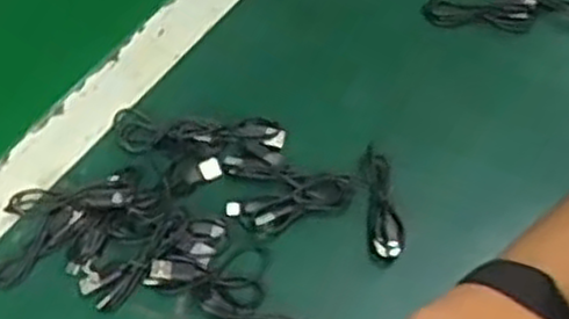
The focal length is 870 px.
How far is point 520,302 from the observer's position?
1.345 feet

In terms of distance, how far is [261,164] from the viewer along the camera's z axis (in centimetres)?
55.3

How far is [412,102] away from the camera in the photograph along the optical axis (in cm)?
64.6

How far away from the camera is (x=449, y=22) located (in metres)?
0.624

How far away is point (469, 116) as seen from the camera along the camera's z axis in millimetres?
648

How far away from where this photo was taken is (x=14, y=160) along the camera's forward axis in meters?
0.569

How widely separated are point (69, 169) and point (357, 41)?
225mm

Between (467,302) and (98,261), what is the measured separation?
0.779 feet

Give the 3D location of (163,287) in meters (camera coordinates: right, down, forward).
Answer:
(-0.073, 0.077, 0.527)

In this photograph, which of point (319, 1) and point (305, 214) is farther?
point (319, 1)

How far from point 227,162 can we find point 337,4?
154 mm

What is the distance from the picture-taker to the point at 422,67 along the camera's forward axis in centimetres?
63.6

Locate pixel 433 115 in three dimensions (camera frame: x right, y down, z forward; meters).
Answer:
(0.112, -0.033, 0.649)

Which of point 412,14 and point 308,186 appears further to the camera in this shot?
point 412,14

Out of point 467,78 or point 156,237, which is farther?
point 467,78

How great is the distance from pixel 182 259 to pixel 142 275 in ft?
0.086

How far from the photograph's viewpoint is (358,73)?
640 mm

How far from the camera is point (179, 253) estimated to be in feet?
1.760

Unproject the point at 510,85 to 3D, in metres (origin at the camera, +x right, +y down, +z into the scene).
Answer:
(0.166, -0.055, 0.637)

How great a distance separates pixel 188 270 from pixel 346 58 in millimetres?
205

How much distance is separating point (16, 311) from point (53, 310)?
22mm
